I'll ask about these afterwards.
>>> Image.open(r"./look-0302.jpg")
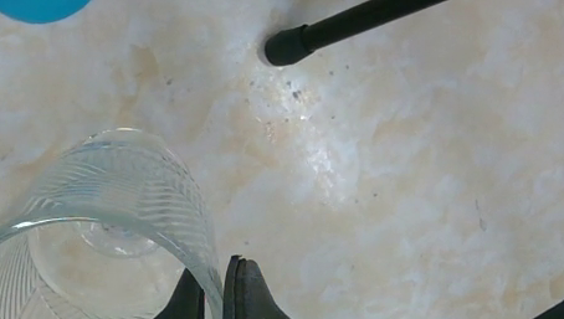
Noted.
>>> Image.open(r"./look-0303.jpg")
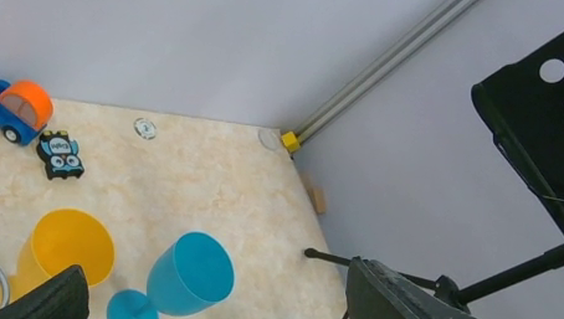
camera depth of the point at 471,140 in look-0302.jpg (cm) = 35.7
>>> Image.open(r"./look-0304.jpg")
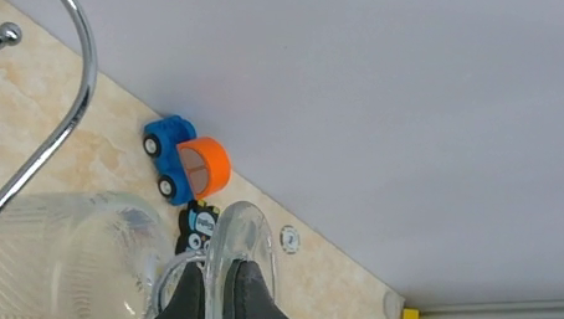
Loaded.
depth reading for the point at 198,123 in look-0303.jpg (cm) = 97.5
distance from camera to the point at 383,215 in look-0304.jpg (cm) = 74.3
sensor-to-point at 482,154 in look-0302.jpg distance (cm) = 36.0
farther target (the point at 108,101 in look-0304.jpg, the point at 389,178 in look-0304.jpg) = point at 389,178 in look-0304.jpg
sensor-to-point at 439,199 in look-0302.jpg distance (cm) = 35.6
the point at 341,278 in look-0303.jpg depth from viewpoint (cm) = 100.7
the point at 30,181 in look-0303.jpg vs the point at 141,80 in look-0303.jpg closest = point at 30,181 in look-0303.jpg
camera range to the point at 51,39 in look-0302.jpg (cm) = 27.8
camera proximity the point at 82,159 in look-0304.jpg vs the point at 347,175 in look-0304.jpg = point at 82,159 in look-0304.jpg
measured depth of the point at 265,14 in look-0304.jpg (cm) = 47.4
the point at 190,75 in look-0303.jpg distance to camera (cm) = 87.1
